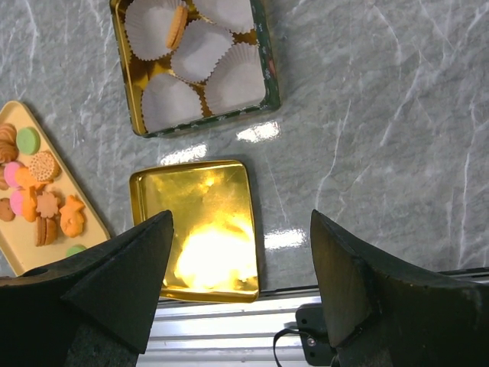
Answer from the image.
Question: Set the gripper width for the orange cookie at pixel x=72, y=221: how wide is it, in cm?
Answer: About 3.3 cm.

Question: Compute the depth of the yellow tray at pixel x=211, y=267 in camera coordinates. Use cm.
Answer: 39.2 cm or so.

Question: The orange cookie at pixel x=72, y=221 — how long is it, in cm?
Answer: It's 6.4 cm long.

Question: what depth is the orange cookie at pixel x=72, y=221 at
Use cm.
Answer: 45.2 cm or so.

